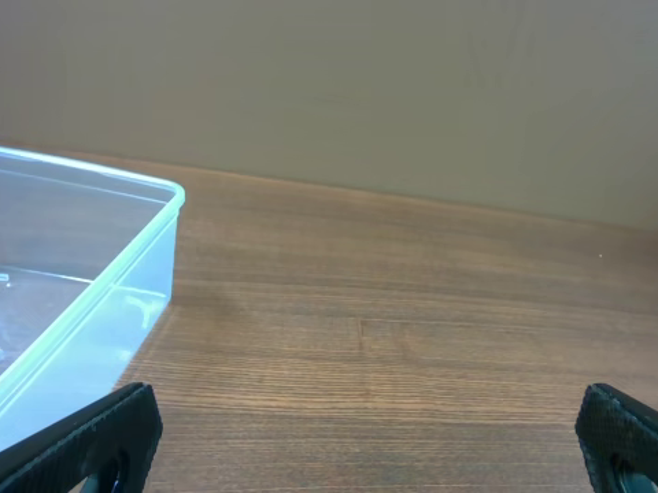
<question>Could you estimate how far point (640, 171) is from the camera? In cm, please. Format: JSON</question>
<answer>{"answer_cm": 63.7}</answer>
<question>Estimate the distance that separates point (221, 321) and point (8, 297). In cm, please. Format: JSON</question>
<answer>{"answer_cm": 15.4}</answer>
<question>Depth comparison between point (246, 262) and point (8, 297): which is farther? Format: JSON</question>
<answer>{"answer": "point (246, 262)"}</answer>
<question>please estimate depth for point (221, 321)
In cm, please. Format: JSON</question>
<answer>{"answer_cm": 36.2}</answer>
